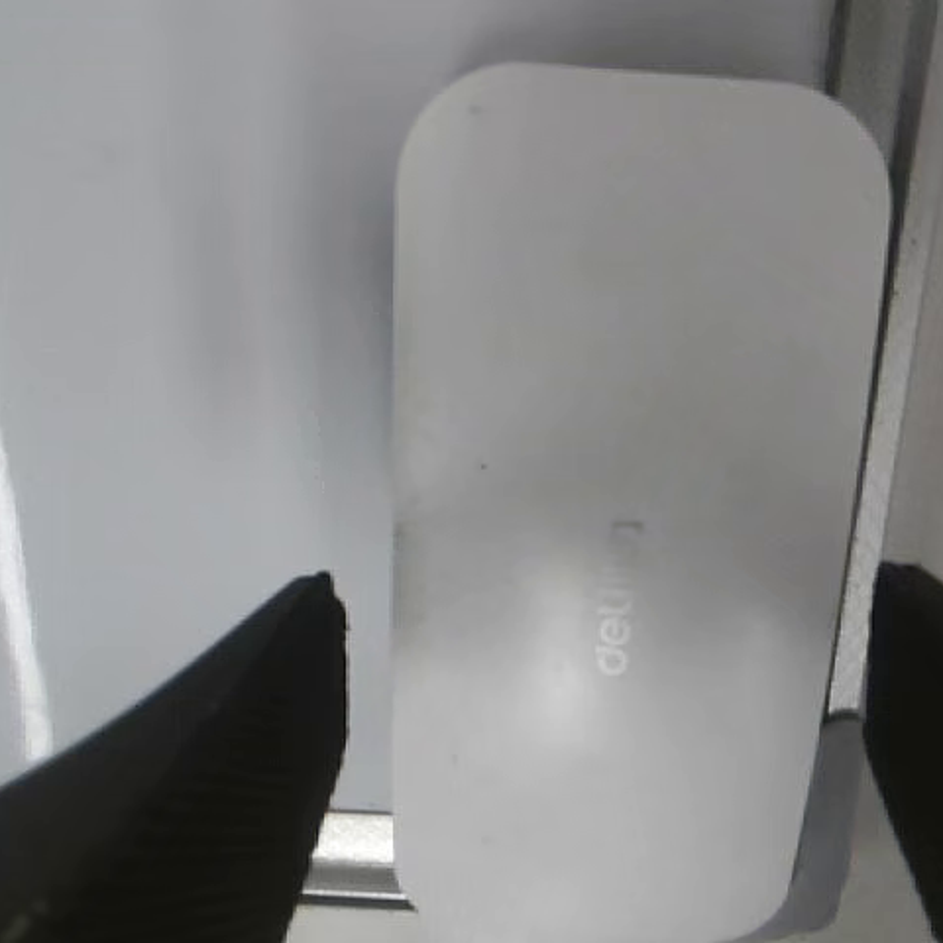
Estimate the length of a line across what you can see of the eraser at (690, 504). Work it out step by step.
Physical size ≈ 6.2 cm
Edges: (398, 503), (854, 505)
Apparent size = √((854 − 398)² + (505 − 503)²) = 456 px
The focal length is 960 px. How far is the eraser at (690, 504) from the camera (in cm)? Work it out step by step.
Distance = focal length × physical size ÷ apparent size = 960 × 6.2 ÷ 456 = 13.1 cm
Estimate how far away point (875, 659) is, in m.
0.116
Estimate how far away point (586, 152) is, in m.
0.118
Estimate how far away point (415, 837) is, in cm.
14.2
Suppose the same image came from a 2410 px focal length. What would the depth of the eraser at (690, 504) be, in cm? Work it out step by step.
Distance = focal length × physical size ÷ apparent size = 2410 × 6.2 ÷ 456 = 32.8 cm
